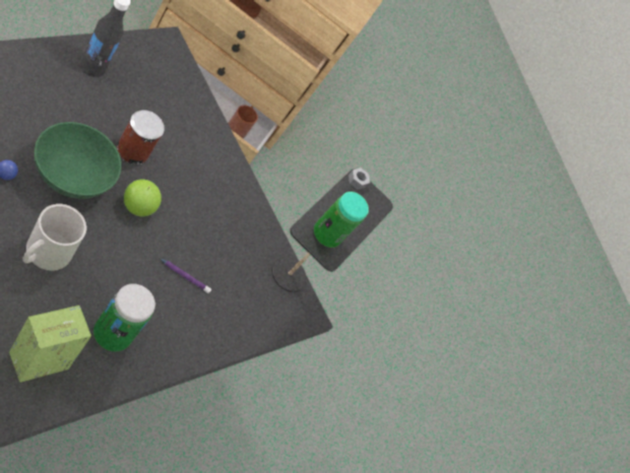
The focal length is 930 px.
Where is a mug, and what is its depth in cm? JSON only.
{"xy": [58, 230], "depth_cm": 187.6}
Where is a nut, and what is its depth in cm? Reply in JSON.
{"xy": [362, 177], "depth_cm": 198.9}
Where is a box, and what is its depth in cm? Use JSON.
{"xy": [49, 343], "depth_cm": 159.8}
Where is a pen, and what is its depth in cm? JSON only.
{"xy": [186, 275], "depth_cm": 197.3}
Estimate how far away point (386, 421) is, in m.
2.795
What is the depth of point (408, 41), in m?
3.776
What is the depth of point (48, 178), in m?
1.869
